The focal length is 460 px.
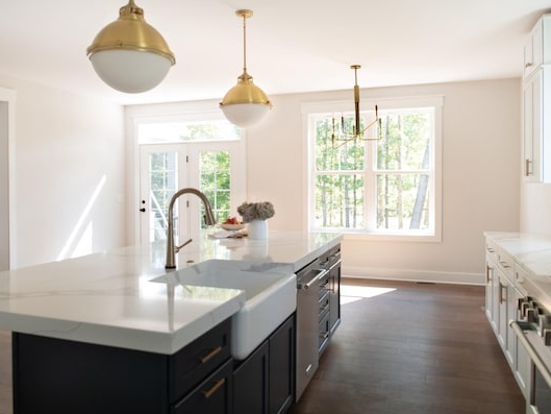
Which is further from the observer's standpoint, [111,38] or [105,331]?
[111,38]

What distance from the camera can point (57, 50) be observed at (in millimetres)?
4311

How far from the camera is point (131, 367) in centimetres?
129

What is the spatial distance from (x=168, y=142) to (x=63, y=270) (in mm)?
5285

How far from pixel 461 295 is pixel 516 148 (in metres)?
1.97

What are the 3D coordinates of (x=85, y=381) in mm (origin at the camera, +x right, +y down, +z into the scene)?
(-569, 521, 1359)

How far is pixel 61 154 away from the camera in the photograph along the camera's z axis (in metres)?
5.98

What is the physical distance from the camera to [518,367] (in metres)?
2.75

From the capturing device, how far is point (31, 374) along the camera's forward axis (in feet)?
4.73

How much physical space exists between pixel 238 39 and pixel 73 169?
338cm

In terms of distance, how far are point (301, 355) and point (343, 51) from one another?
3104 millimetres

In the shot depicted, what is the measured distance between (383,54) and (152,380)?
4.19 metres

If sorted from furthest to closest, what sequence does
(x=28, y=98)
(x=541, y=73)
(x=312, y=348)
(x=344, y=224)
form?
(x=344, y=224), (x=28, y=98), (x=541, y=73), (x=312, y=348)

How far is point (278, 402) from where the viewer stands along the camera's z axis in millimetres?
2200

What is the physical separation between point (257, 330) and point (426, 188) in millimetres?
4944

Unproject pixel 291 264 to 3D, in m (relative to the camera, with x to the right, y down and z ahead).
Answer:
(0.08, 0.29, 2.37)

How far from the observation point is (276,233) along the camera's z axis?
391cm

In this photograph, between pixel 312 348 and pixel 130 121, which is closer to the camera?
pixel 312 348

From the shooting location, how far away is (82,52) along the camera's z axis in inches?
174

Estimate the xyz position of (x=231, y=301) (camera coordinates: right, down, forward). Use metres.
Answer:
(-0.15, 0.32, 1.55)

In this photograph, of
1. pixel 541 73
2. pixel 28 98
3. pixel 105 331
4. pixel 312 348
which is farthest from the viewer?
pixel 28 98

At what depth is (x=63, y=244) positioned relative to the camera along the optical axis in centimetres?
607

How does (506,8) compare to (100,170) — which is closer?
(506,8)
